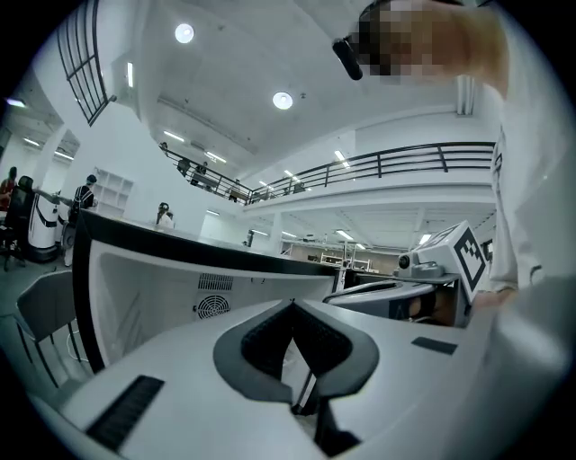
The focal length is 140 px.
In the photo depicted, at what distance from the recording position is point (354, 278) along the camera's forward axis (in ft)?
0.884

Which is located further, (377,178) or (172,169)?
(172,169)

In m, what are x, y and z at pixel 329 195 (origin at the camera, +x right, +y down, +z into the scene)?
(0.867, -0.797, 2.841)

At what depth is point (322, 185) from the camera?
3317 mm

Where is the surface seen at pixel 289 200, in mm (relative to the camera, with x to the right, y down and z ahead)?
(-17, -844, 3621)

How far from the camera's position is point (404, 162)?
201.3 centimetres

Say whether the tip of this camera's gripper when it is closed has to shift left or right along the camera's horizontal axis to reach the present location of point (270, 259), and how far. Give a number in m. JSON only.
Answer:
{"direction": "left", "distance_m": 0.034}

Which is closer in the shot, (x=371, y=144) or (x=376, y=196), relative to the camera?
(x=376, y=196)

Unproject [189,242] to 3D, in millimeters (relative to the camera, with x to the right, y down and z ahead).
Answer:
(-96, 10, 113)

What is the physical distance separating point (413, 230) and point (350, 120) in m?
3.466

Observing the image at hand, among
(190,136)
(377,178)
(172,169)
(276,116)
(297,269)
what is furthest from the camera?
(190,136)

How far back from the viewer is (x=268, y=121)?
370.1cm

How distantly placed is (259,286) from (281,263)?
0.254m

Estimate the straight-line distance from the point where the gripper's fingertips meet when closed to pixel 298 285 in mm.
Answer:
247

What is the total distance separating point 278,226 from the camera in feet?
12.696

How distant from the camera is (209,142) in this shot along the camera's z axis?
4.791 metres

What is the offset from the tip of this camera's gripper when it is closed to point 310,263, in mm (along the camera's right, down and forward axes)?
(27, 2, 122)

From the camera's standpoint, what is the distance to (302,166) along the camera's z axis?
4353mm

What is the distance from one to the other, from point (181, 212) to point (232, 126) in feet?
12.189

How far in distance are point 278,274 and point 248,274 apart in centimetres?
4.6

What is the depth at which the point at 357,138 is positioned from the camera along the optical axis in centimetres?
288.9

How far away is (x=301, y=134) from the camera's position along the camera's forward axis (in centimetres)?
388.4

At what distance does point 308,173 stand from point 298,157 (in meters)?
1.079

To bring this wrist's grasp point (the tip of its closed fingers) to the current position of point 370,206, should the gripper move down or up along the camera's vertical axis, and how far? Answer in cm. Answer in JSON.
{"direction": "up", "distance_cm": 53.6}

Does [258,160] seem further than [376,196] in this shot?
Yes

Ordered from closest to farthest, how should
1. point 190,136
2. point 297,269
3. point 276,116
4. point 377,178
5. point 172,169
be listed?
point 297,269 < point 377,178 < point 172,169 < point 276,116 < point 190,136

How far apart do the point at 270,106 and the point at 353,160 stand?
114.53 inches
